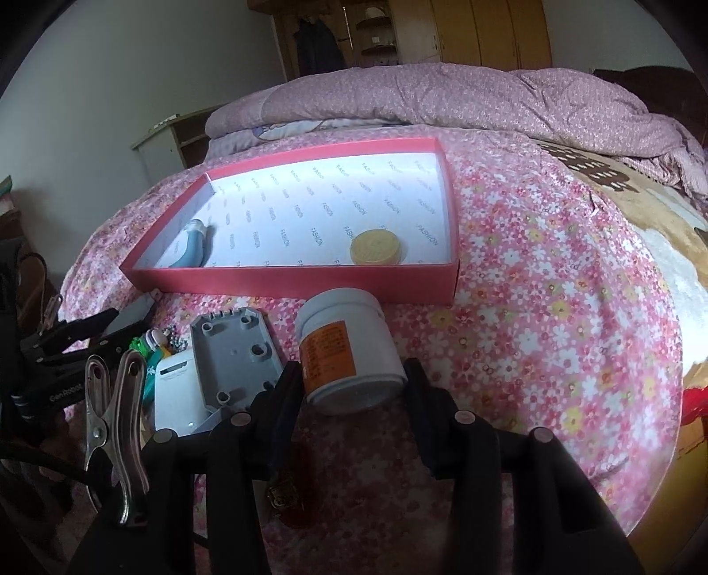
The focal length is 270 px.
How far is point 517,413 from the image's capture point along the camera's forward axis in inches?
3.81

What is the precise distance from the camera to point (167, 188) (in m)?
0.464

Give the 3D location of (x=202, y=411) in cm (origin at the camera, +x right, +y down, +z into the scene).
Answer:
(-7.5, 5.6, 11.0)

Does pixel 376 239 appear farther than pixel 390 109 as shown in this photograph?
No

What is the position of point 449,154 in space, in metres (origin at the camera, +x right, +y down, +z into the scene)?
(0.102, -0.152, 0.249)

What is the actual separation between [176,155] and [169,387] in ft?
5.134

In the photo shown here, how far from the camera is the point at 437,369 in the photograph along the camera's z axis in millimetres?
121

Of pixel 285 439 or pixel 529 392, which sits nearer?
pixel 285 439

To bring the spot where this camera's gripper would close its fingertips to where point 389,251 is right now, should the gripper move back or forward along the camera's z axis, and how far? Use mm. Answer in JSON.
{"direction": "forward", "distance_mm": 30}

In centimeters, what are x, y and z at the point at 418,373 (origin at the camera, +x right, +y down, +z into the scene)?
(2.5, 3.0, 10.2)

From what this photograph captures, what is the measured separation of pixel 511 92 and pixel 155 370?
83.4 centimetres

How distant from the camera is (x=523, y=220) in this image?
163mm

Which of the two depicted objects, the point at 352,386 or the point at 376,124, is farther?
the point at 376,124

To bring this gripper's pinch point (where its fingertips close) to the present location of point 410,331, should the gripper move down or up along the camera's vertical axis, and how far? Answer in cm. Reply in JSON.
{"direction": "up", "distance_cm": 1.9}

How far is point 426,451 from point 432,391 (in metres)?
0.024

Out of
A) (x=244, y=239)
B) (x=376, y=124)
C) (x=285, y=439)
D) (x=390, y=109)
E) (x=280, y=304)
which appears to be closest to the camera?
(x=285, y=439)

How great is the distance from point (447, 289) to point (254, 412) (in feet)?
0.341

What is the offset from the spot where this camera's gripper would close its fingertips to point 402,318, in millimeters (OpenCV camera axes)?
(24, -25, 14)

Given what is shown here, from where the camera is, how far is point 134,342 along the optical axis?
0.147 m

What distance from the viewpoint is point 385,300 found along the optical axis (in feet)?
0.486

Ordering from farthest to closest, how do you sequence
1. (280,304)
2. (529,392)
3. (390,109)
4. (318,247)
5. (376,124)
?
(376,124)
(390,109)
(318,247)
(280,304)
(529,392)

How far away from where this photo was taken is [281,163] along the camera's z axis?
0.270 meters

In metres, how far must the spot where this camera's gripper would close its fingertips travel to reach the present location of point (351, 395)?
0.031

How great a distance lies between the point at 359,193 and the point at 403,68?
738mm

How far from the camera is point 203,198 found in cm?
28.9

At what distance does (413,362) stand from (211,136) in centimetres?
110.6

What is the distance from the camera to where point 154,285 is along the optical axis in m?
0.189
